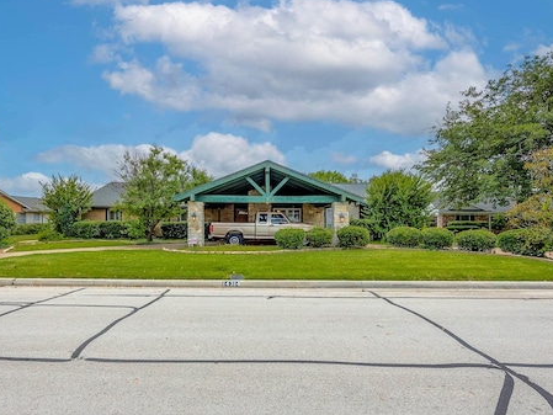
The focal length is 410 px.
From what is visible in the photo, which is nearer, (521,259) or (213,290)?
(213,290)

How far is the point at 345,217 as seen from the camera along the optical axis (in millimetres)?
19643

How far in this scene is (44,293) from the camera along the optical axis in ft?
29.0

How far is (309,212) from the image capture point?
88.3 ft

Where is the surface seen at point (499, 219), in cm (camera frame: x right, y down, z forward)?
(1671, 95, 3105)

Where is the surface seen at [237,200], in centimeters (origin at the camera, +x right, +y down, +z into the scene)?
(-195, -35, 1991)

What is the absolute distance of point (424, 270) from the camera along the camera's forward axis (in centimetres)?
1161

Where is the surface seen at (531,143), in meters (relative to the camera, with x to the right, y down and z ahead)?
(14.87, -3.72, 24.32)

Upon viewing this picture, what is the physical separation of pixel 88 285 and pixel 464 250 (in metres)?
14.0

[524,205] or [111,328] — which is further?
[524,205]

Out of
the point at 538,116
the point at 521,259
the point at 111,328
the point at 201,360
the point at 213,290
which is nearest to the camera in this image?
the point at 201,360

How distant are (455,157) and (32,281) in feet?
84.6

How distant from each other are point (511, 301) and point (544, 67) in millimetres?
24497

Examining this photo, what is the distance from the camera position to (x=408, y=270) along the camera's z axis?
11.6m

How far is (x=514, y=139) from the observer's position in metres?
25.2

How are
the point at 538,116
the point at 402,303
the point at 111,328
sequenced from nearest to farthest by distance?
the point at 111,328, the point at 402,303, the point at 538,116

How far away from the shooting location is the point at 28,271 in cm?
1100

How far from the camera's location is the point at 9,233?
19147 mm

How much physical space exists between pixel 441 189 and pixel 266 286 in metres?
22.1

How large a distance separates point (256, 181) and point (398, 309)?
619 inches

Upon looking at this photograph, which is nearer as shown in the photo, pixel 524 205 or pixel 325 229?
pixel 524 205

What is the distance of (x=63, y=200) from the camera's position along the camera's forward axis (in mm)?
28001

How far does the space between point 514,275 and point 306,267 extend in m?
5.63
